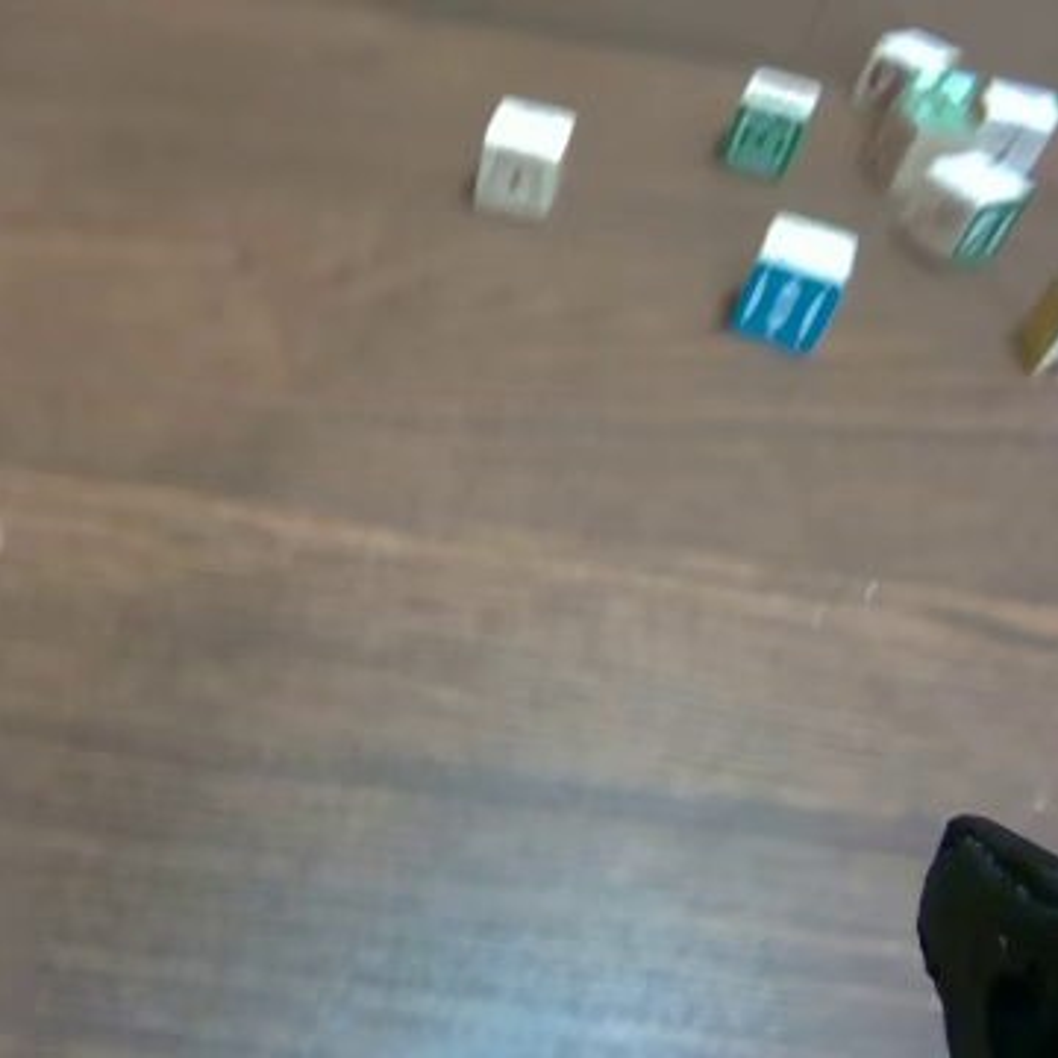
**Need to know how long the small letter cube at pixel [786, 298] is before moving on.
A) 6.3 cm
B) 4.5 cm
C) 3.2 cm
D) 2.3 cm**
B

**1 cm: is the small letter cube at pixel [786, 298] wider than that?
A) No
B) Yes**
B

